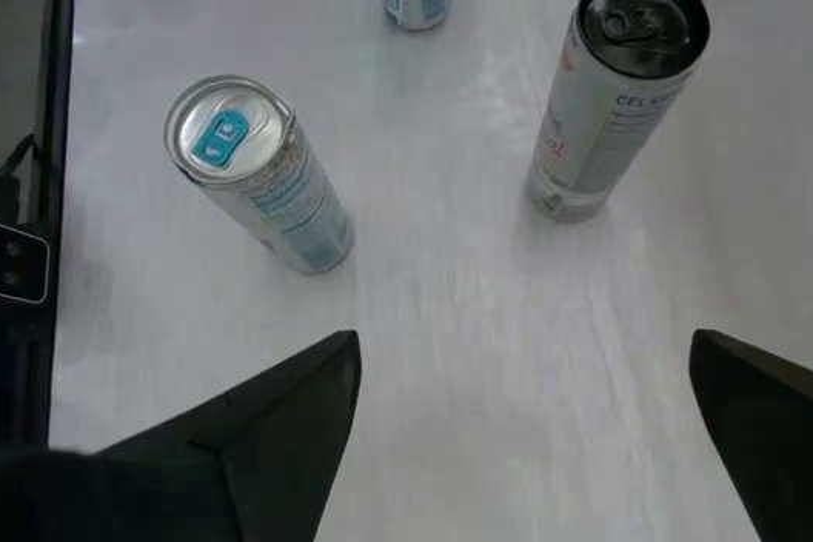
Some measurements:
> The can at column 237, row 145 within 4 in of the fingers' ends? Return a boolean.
false
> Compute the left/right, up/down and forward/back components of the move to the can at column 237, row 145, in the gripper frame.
left: 4.4 in, up: 1.4 in, forward: 4.7 in
